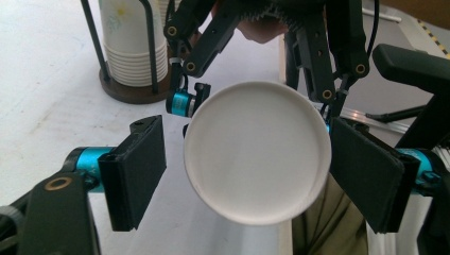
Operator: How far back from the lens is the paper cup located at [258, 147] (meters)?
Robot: 0.089m
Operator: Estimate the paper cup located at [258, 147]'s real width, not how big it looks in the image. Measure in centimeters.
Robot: 5.4cm
